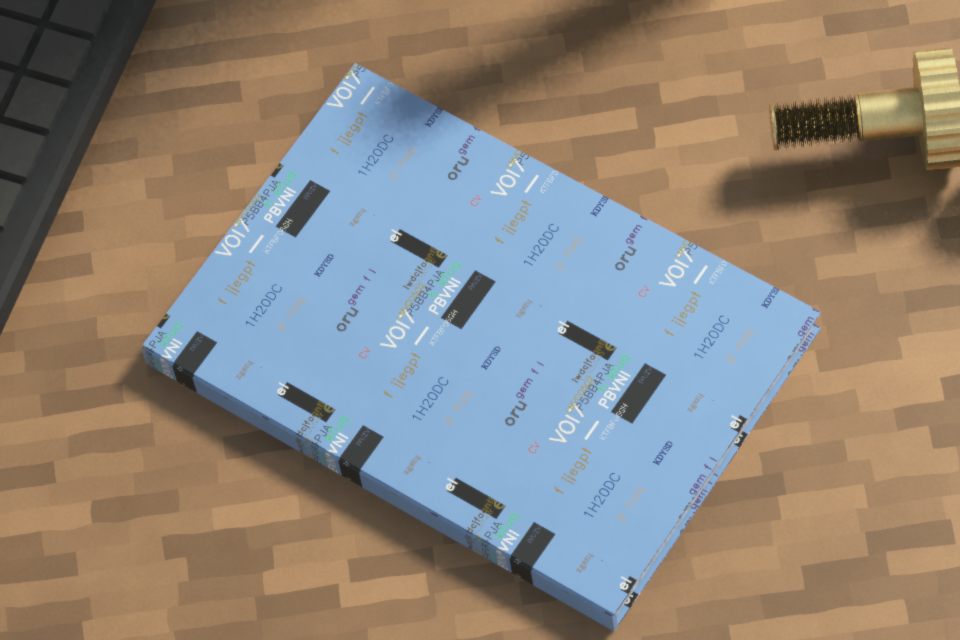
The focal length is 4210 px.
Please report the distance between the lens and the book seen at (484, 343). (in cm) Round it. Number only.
133
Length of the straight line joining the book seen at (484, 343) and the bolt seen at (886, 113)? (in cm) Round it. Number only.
15
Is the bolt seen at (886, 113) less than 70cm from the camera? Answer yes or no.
No.
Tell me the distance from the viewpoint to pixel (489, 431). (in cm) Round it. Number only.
132
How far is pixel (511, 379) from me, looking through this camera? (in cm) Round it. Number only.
132
